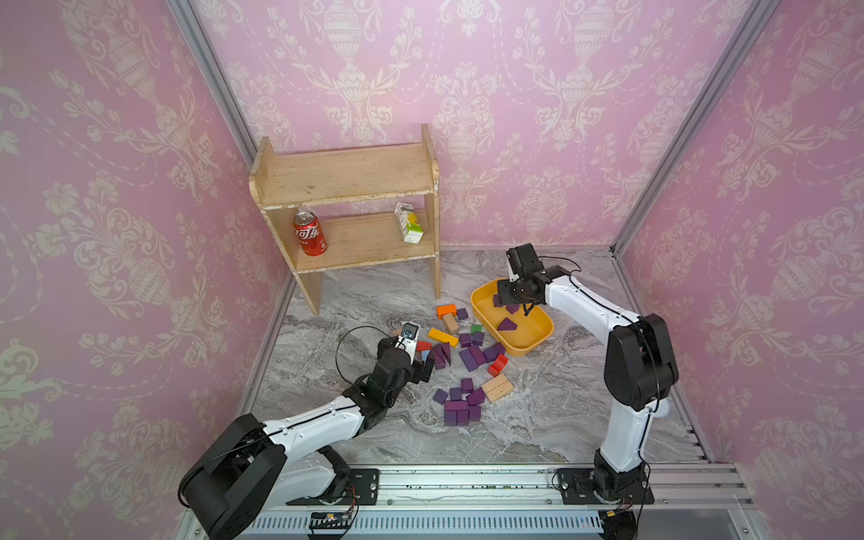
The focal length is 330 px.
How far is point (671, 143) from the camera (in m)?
0.94
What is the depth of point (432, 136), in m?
0.93
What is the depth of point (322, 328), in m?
1.02
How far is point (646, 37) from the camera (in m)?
0.75
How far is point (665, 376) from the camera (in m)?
0.52
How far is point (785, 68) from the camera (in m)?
0.67
